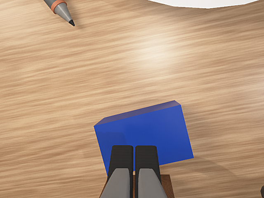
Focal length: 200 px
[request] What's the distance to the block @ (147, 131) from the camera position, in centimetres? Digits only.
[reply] 11
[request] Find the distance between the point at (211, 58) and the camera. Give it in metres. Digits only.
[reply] 0.13
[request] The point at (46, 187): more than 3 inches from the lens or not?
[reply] yes
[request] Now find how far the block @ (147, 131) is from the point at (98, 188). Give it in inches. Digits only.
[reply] 3
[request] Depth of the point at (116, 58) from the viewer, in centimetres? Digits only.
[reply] 14
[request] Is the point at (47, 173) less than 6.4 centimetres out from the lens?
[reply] no
